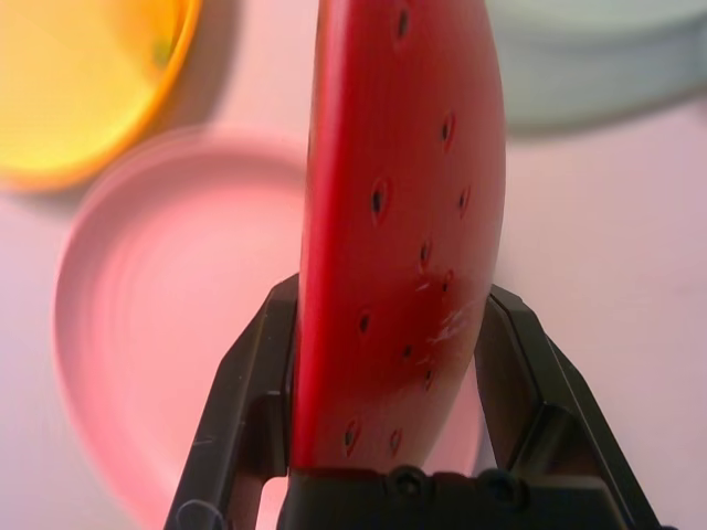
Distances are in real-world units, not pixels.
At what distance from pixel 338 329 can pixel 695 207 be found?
0.137m

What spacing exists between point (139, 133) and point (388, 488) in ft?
0.640

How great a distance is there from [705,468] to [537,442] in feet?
0.366

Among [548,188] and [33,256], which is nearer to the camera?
[548,188]

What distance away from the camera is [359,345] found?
7.5 centimetres

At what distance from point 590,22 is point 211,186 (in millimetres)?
151

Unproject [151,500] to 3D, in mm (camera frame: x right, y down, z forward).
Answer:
(-107, 125, 231)

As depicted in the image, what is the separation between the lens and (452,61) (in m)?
0.070

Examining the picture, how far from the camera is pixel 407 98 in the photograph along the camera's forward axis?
0.065 metres

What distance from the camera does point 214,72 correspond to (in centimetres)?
19.0

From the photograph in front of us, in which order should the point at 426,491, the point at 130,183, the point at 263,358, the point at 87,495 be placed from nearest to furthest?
the point at 426,491 → the point at 263,358 → the point at 130,183 → the point at 87,495

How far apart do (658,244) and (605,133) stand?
4.2 centimetres

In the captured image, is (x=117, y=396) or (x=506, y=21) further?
(x=117, y=396)

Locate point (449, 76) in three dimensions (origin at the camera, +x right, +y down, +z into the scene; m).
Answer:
(0.016, -0.031, 0.071)

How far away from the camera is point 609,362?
0.517 ft

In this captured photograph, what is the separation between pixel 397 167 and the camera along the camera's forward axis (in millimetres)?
69

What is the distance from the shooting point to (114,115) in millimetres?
205

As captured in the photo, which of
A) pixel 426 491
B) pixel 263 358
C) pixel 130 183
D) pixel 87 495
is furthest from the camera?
pixel 87 495

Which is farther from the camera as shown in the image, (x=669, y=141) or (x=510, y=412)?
(x=669, y=141)

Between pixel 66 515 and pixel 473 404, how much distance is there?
0.275 meters

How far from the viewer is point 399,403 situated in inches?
3.55

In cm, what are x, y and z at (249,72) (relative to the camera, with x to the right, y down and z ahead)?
(-4.4, -8.3, 18.5)

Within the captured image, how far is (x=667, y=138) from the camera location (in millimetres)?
139
